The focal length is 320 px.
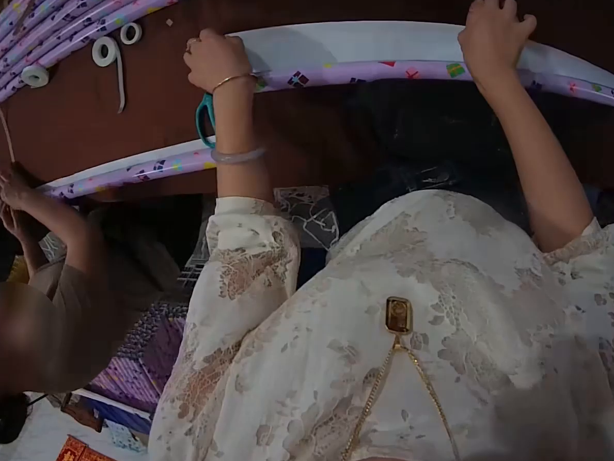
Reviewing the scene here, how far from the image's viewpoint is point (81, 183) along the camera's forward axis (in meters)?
0.52

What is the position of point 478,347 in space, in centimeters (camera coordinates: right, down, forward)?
(11.2, 7.5, 17.3)

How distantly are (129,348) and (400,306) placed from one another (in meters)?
1.27

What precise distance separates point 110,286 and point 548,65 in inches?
34.75

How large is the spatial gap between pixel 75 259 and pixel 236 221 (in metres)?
0.43

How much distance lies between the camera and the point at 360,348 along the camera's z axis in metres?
0.18

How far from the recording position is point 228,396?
182 mm

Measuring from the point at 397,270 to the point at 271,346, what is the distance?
104 mm

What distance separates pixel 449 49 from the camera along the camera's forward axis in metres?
0.33

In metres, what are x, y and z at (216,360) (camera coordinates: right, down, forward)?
(-0.066, 0.098, 0.216)

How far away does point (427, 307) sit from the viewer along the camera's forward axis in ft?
0.66

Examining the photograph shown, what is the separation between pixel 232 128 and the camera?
33.2cm

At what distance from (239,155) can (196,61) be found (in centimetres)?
14.3

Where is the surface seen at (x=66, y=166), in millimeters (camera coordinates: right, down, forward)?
(-507, -137, 521)

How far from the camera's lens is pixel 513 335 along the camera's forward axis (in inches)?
6.26

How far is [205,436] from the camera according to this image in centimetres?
16.3

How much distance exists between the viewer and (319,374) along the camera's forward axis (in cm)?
17.6
